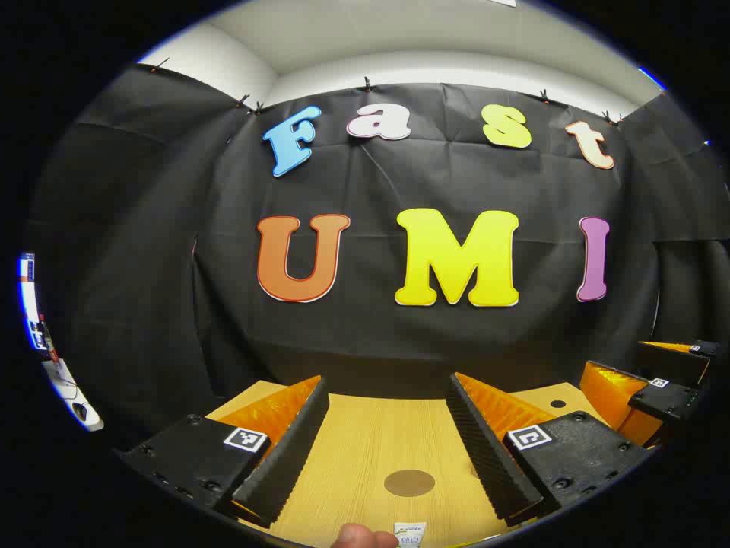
Is the point at column 201, row 175 nearer to the point the photo was taken from than the point at column 547, row 183? Reply YES or NO.

NO

Are the camera and the point at column 412, row 320 less than 100 cm apart? Reply YES or NO.

YES

What is the depth value of the point at column 431, row 377, in centimetres? Round it. Reply in plain English.

Relative to the camera, the point at column 431, row 377 sits at a depth of 56 cm.

Distance of the point at column 509, row 334 from the lens, in centimetres? Round it. Reply in plain English.

From the look of it, the point at column 509, row 334 is 55 cm from the camera.

Checking: how far is the point at column 348, row 240 from my camera right now, in centimetres? Round it. Reply in plain English.

The range from the camera to the point at column 348, row 240 is 62 cm.

